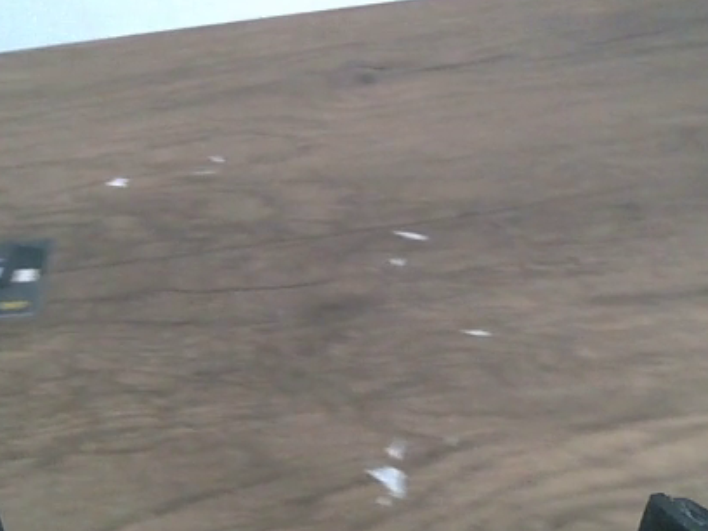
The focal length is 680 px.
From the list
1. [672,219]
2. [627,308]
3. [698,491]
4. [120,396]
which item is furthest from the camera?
[672,219]

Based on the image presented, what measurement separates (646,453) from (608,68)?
0.903ft

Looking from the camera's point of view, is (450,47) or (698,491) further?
(450,47)

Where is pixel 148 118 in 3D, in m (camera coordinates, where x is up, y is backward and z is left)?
(0.098, -0.452, 0.138)

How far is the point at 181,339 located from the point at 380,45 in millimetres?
268

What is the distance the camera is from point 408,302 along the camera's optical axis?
351 millimetres

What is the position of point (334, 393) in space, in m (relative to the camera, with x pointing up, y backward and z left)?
(-0.060, -0.320, 0.010)

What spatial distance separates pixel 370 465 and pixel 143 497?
0.332ft

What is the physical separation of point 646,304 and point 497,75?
19.6 cm

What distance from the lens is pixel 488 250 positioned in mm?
371

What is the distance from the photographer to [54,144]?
439mm

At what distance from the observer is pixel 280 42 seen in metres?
0.501

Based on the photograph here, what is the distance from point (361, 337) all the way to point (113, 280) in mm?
141

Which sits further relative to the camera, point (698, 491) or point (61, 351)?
point (61, 351)

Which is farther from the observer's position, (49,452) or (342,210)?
(342,210)

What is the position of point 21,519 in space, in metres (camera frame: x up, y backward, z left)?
(-0.112, -0.285, 0.146)

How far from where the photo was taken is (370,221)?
38.7cm

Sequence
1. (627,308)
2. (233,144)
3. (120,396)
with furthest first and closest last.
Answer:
(233,144)
(627,308)
(120,396)

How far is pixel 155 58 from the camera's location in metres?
0.495

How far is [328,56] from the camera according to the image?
19.21 inches

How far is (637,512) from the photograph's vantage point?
0.280 metres

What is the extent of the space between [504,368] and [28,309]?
0.820 ft

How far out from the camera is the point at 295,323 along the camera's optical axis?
13.59 inches
